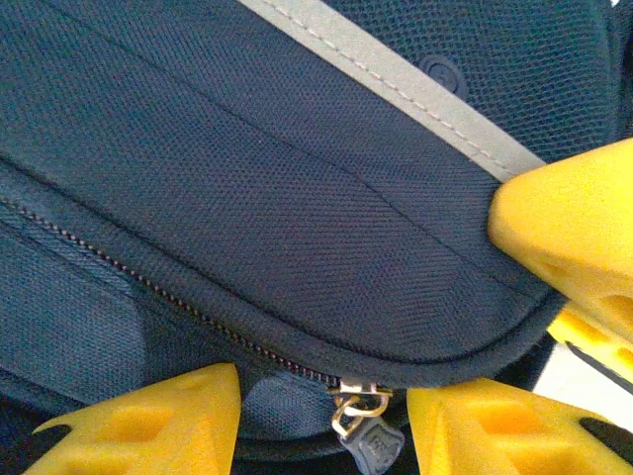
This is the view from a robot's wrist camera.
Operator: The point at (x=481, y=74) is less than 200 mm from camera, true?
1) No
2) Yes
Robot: 2) Yes
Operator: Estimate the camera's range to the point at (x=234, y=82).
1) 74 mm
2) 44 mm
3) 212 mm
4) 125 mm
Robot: 1) 74 mm
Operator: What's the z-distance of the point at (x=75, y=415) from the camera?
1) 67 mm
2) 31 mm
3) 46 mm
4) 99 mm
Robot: 1) 67 mm
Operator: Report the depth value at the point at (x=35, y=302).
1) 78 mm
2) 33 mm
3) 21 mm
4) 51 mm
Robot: 1) 78 mm
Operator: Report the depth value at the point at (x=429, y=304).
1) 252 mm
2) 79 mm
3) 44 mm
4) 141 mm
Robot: 2) 79 mm
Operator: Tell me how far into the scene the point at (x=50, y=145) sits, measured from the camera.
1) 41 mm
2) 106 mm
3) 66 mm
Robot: 3) 66 mm
